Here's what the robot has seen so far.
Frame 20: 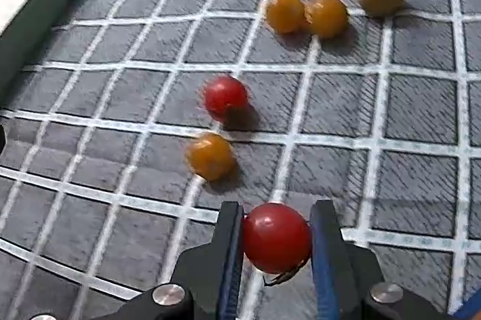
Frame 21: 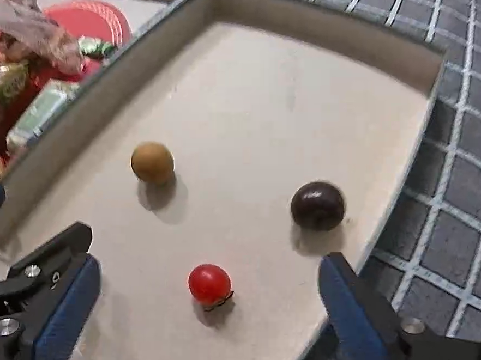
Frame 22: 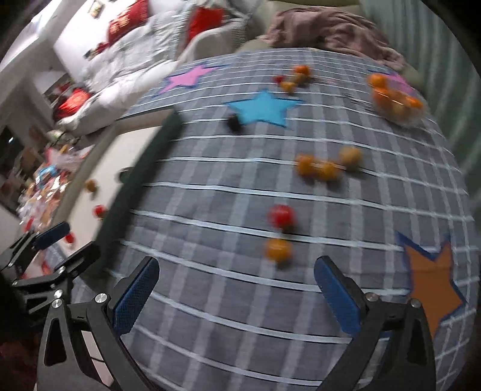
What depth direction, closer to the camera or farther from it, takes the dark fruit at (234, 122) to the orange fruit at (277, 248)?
closer
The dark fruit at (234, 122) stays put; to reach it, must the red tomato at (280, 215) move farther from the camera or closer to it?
farther
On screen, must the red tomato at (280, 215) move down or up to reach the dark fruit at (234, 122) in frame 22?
up
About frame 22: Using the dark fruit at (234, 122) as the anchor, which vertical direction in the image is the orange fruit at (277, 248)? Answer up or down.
down
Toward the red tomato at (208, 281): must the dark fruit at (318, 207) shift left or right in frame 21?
left
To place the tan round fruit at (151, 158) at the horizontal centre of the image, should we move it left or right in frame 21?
right
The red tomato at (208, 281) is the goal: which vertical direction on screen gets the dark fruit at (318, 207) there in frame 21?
down
